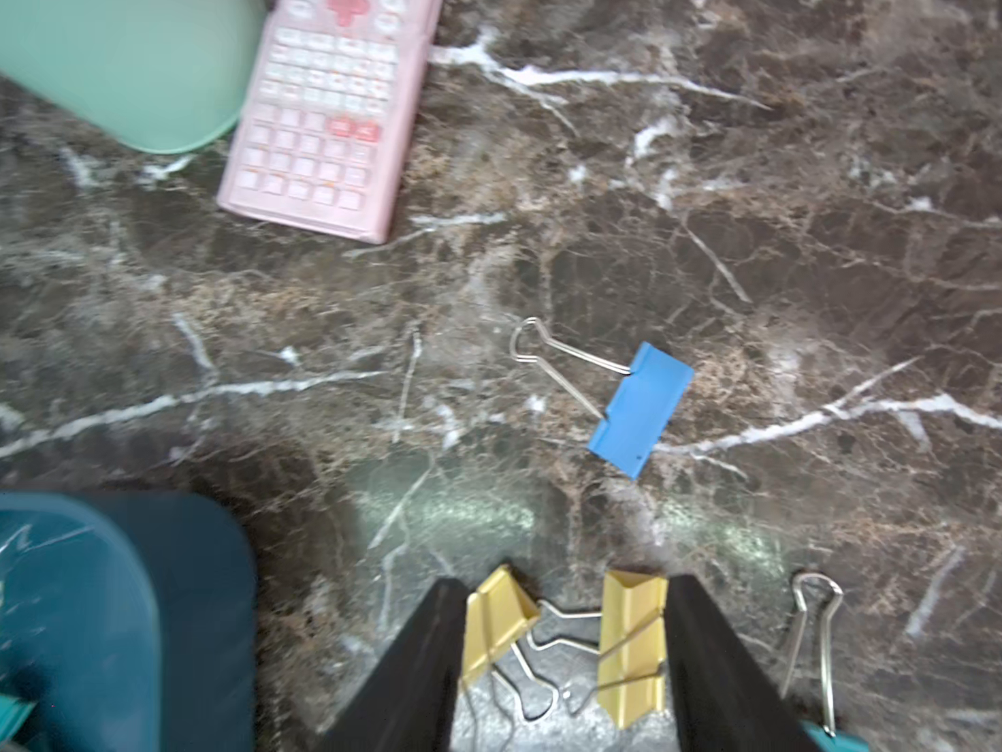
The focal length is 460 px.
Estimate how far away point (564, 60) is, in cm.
23.1
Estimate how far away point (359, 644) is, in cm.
21.0
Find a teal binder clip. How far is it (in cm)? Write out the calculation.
Position in the image: (655, 381)
Edge pixels: (510, 337), (666, 425)
Size in pixels = √((666 − 510)² + (425 − 337)²) = 179 px
True size ≈ 8.1 cm
Distance from the camera = focal length × true size ÷ size in pixels = 460 × 8.1 ÷ 179 = 20.8 cm
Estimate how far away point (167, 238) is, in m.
0.237
